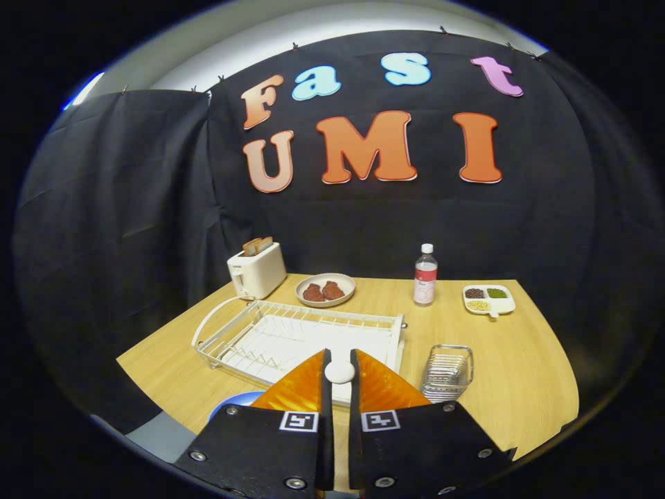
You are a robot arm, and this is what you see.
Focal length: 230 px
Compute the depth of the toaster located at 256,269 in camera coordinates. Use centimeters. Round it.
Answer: It's 68 centimeters away.
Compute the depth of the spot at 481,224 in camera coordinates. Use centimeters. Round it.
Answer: It's 64 centimeters away.
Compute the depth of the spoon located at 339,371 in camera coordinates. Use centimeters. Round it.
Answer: It's 10 centimeters away.
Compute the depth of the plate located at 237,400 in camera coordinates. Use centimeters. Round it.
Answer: It's 28 centimeters away.
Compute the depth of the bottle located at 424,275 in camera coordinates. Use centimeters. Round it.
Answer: It's 55 centimeters away.
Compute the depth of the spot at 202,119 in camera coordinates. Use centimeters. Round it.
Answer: It's 92 centimeters away.
